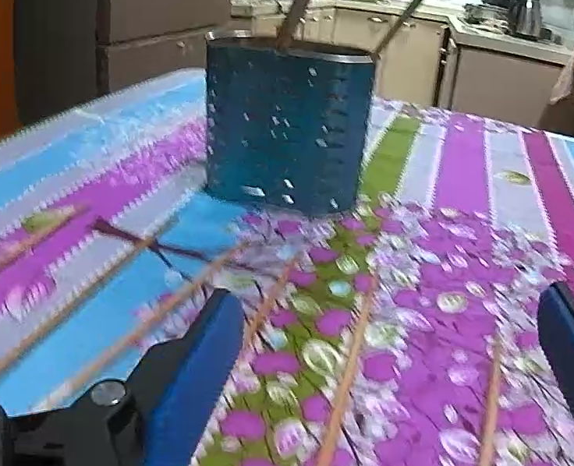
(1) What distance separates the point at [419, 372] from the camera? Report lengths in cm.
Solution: 26.5
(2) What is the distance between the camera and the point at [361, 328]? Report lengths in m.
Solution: 0.299
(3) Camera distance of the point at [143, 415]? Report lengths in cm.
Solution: 8.0
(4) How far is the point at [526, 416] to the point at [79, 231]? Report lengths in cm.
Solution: 35.6
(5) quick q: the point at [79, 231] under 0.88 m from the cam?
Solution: yep
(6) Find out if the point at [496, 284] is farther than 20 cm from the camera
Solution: yep
